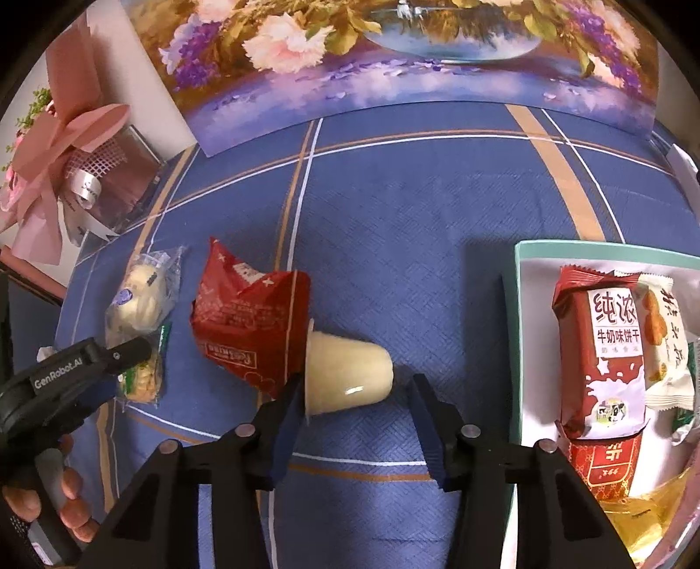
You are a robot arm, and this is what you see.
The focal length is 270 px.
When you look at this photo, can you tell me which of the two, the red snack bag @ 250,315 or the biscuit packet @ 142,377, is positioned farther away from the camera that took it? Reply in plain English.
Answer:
Ranking the red snack bag @ 250,315 and the biscuit packet @ 142,377 by depth, the farther comes out as the biscuit packet.
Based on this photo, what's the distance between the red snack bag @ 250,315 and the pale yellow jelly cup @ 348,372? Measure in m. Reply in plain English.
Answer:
The pale yellow jelly cup @ 348,372 lies at a distance from the red snack bag @ 250,315 of about 0.051 metres.
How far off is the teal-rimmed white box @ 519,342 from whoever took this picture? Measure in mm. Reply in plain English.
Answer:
The distance from the camera to the teal-rimmed white box @ 519,342 is 93 millimetres.
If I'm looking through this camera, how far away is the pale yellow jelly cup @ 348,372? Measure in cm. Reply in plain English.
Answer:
The camera sees the pale yellow jelly cup @ 348,372 at a depth of 11.0 centimetres.
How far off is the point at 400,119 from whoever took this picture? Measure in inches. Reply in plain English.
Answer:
Along the camera's viewing axis, the point at 400,119 is 7.8 inches out.
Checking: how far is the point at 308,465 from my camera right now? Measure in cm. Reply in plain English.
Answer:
Along the camera's viewing axis, the point at 308,465 is 12.3 centimetres out.
